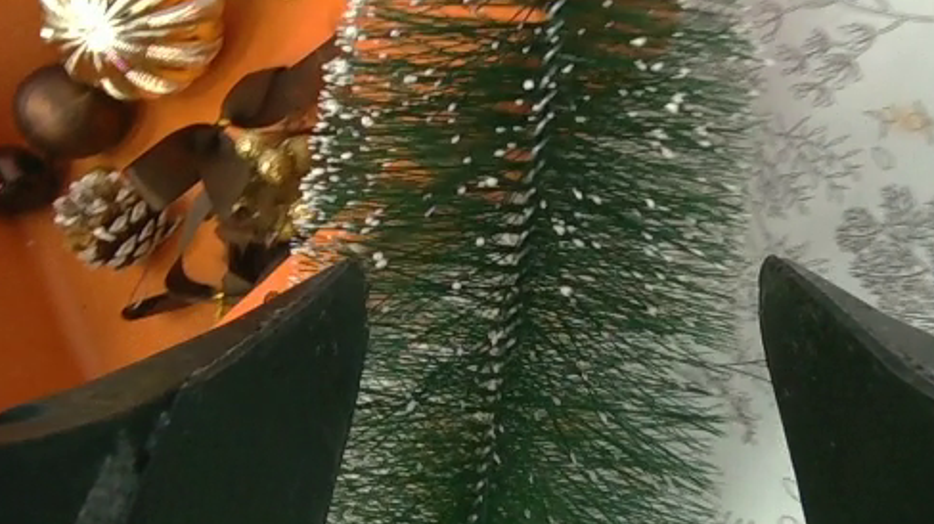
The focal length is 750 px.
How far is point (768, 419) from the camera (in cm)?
26.0
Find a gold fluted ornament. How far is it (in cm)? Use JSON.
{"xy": [133, 10], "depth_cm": 32.1}
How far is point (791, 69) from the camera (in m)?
0.290
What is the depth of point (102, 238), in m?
0.323
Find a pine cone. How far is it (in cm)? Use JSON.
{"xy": [111, 226], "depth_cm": 32.5}
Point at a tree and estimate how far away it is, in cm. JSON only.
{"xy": [529, 144], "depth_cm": 18.2}
